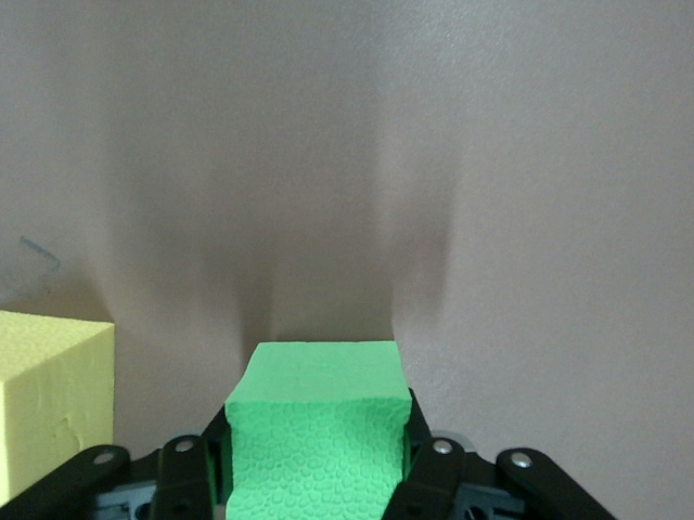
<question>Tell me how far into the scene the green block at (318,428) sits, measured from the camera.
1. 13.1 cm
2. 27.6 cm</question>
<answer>1</answer>
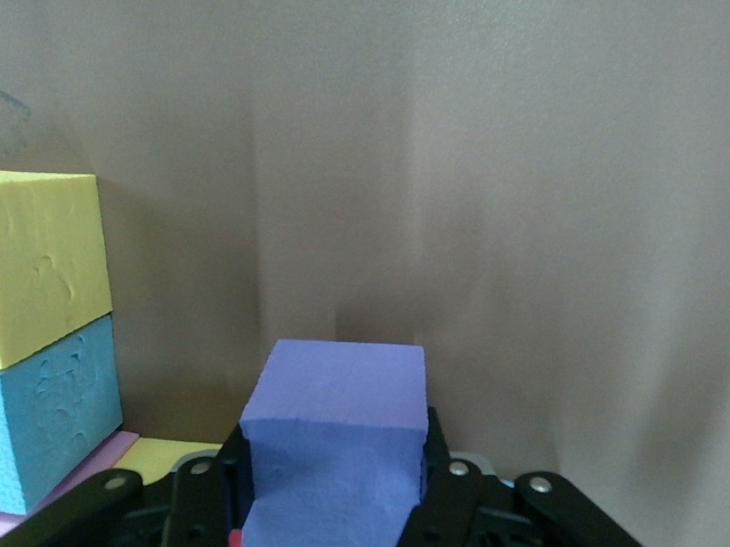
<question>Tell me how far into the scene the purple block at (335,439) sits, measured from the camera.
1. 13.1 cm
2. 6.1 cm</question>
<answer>1</answer>
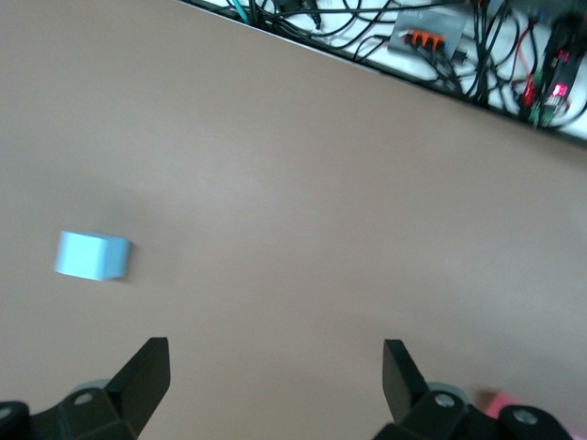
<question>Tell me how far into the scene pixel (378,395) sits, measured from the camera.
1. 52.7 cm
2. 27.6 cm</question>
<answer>1</answer>
